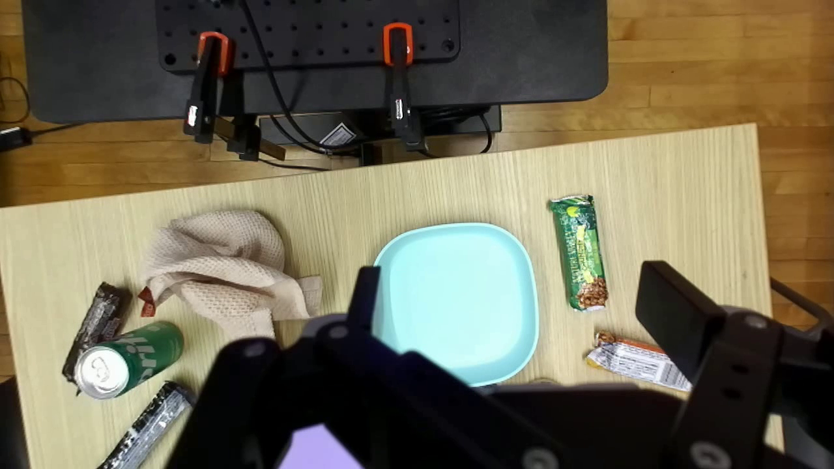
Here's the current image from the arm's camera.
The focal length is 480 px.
Quick check: the green can at (117, 363) wider than 4.9 in?
=> No.
I'd like the real length of the green granola bar, please.
=> Around 5.1 in.
The green granola bar: how wide?
=> Around 1.7 in.
Ranking the clamp at (398, 34) and the turquoise plate by distance from the camera, which comes out farther?
=> The turquoise plate.
Depth to the green granola bar, please.
=> Around 20.9 in.
